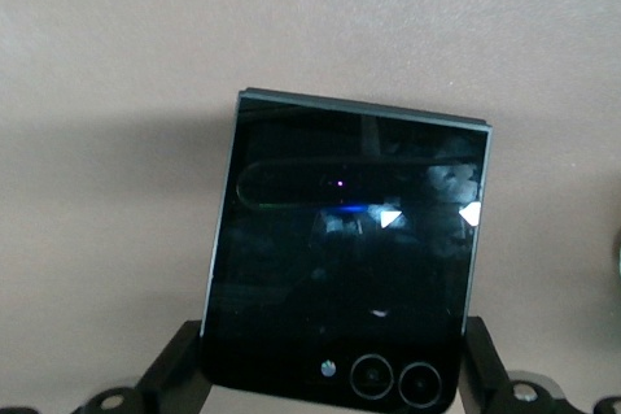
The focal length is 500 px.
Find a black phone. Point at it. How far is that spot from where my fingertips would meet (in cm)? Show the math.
Where the fingertips would meet: at (333, 335), depth ≈ 16.4 cm
Black phone: at (344, 251), depth ≈ 13.6 cm
Ahead = object depth - fingertip depth = 13.6 - 16.4 = -2.8 cm
Right of the fingertips ≈ 0.5 cm
Down from the fingertips ≈ -3.3 cm
Distance = √(ahead² + right² + down²) = √((-2.8)² + 0.5² + (-3.3)²) = 4.4 cm
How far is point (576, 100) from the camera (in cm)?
17.8
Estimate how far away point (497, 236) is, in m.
0.187
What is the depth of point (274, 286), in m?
0.136
